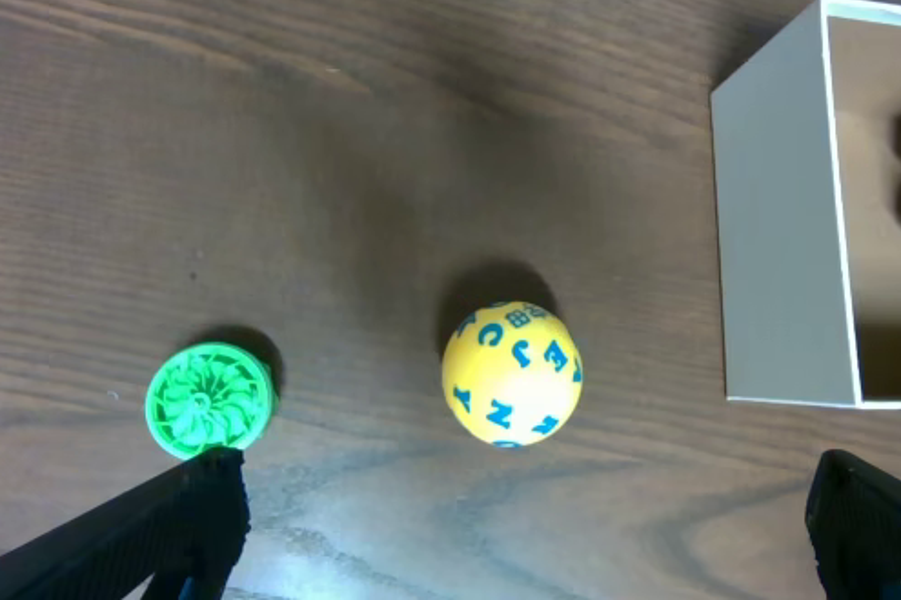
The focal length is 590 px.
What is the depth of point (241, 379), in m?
0.263
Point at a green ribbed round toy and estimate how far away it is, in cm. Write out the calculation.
Position in the image: (210, 402)
Opposite edges: (144, 410), (271, 387)
Apparent size = sqrt((271 - 144)**2 + (410 - 387)**2) = 129 px
Actual size ~ 5.3 cm
Distance = focal length * actual size / apparent size = 590 * 5.3 / 129 = 24.2 cm
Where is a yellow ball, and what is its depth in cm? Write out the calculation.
Position in the image: (512, 370)
Opposite edges: (512, 302), (512, 446)
Apparent size = 446 - 302 = 144 px
Actual size ~ 6.3 cm
Distance = focal length * actual size / apparent size = 590 * 6.3 / 144 = 25.8 cm
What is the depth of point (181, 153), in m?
0.298
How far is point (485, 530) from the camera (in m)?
0.297
